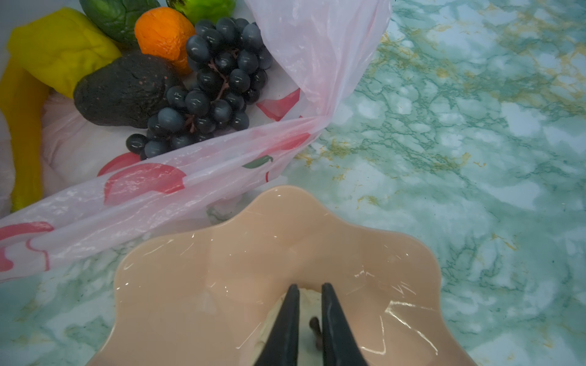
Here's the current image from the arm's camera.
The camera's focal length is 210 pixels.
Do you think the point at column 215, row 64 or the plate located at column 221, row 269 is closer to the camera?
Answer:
Closer: the plate located at column 221, row 269
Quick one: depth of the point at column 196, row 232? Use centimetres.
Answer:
Estimated at 13.3 cm.
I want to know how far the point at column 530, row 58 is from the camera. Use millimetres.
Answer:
275 mm.
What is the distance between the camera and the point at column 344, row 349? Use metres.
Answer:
Around 0.063 m.
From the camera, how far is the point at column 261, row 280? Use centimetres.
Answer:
I'd say 16.2 cm.
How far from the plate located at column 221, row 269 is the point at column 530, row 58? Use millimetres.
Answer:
About 442 mm.
